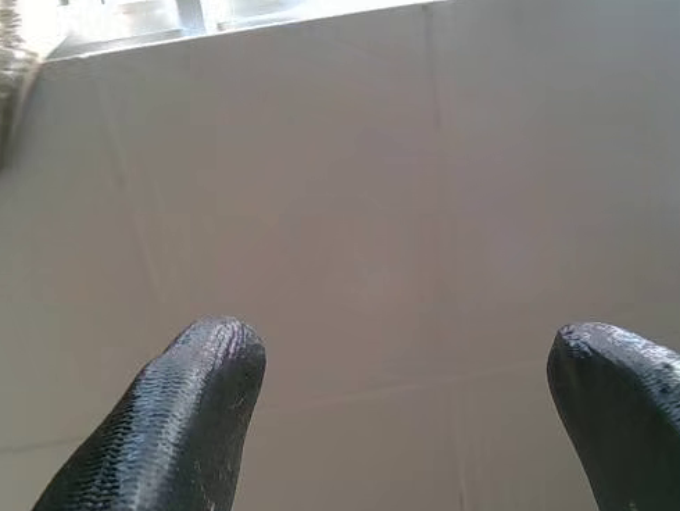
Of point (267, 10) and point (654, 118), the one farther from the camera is point (267, 10).
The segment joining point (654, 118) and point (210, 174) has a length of 0.257m.
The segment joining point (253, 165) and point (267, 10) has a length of 0.121m.
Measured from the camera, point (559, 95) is 0.313m away.
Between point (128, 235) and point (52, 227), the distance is 0.043m.
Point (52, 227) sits 0.340m from the camera.
